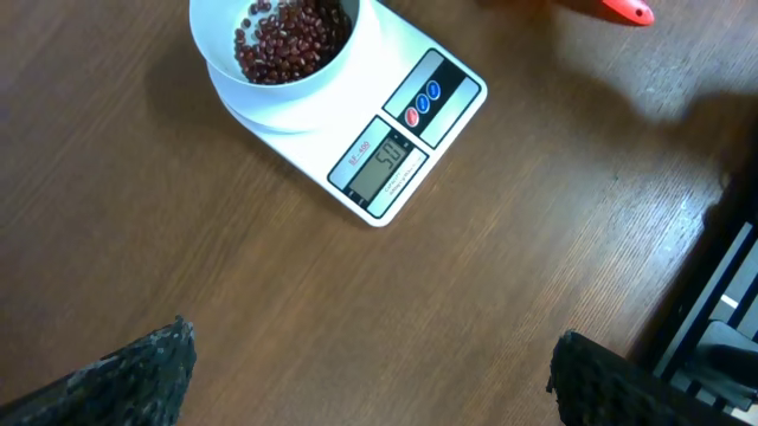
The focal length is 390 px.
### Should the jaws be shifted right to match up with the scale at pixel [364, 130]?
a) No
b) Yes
a

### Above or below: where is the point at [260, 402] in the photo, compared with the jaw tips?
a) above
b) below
b

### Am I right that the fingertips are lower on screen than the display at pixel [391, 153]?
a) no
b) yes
b

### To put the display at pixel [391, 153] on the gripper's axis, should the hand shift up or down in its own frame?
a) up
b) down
b

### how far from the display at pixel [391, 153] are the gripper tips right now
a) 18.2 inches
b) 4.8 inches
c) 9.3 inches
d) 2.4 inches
c

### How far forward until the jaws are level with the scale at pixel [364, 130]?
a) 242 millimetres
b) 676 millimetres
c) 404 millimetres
a

